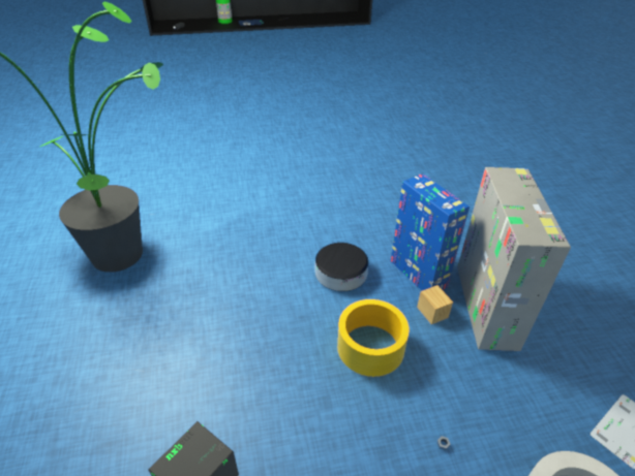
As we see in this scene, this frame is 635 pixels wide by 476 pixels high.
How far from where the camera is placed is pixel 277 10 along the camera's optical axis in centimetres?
181.8

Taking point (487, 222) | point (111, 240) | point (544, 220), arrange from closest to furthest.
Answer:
point (544, 220), point (487, 222), point (111, 240)

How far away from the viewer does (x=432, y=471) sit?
0.530 meters

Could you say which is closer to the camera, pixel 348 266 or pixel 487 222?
pixel 487 222

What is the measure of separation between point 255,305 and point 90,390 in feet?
0.801

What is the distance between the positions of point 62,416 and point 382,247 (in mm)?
527

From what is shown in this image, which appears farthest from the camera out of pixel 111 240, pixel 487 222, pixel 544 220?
pixel 111 240

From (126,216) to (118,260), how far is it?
0.085m

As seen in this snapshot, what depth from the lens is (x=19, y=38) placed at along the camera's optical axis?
1.605 metres

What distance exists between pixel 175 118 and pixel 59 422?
80.1 cm

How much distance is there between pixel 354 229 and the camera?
853 mm

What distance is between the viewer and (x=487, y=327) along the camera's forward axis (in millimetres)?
624

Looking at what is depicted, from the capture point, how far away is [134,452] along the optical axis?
0.544m

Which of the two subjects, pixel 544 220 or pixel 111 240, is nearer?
pixel 544 220

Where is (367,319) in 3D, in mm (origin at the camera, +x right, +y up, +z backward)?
(73, -118, -676)

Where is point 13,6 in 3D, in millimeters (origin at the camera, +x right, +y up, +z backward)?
(-1213, 927, -1891)

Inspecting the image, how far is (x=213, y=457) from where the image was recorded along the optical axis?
349 mm

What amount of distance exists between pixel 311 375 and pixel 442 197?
30.1 cm

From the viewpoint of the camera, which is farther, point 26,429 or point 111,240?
point 111,240

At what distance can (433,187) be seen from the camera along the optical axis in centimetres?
67.1

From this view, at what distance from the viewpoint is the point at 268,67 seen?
143.7 cm

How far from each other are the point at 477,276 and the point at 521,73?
3.335ft

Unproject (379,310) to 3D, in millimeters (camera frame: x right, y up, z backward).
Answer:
(87, -102, -660)
